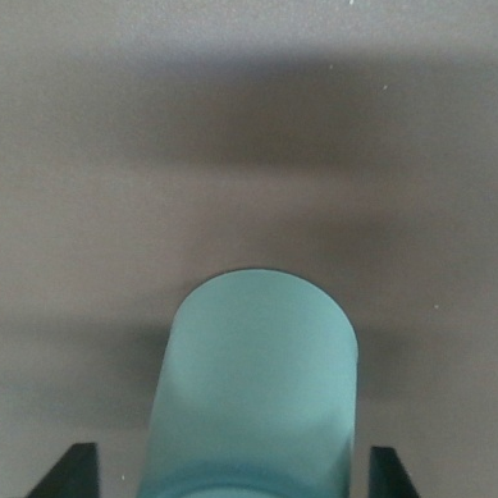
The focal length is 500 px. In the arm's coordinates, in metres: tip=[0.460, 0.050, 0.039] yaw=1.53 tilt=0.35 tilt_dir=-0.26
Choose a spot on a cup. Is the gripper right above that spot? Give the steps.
Cup: at (256, 382)
Going straight down, the gripper lands at: (238, 461)
Offset right in the image ≈ 0.008 m
Offset up in the image ≈ 0.040 m
Image right, in the arm's axes = (cos(yaw), sin(yaw)) = (cos(1.53), sin(1.53)) = (0.041, 0.999)
Image up, in the arm's axes = (-sin(yaw), cos(yaw)) = (-0.999, 0.041)
Move = offset right * image right + offset up * image up = 0.008 * (0.041, 0.999) + 0.040 * (-0.999, 0.041) = (-0.040, 0.010) m
Target = tip + move = (0.460, 0.050) + (-0.040, 0.010) = (0.420, 0.060) m
Length of the move = sqrt((-0.040)^2 + 0.010^2) = 0.041 m
Lined up (within 0.02 m)? 0.041 >= 0.02, so no
